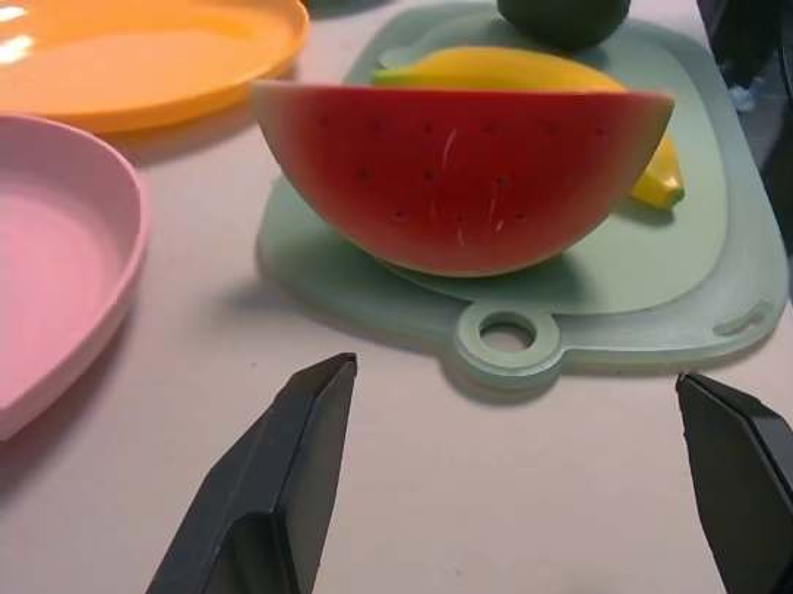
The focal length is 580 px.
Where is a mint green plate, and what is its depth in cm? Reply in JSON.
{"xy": [681, 288], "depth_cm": 21.7}
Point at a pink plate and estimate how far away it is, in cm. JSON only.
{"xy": [73, 204], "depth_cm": 23.8}
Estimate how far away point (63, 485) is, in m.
0.164
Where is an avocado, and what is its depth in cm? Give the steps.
Location: (571, 25)
Endpoints: (514, 25), (619, 25)
Span in the image = 619 - 514 = 105 px
Actual span ~ 6.7 cm
Distance from the camera = focal length * actual span / span in the image = 580 * 6.7 / 105 = 37.0 cm
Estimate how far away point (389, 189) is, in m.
0.191
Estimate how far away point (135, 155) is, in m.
0.278
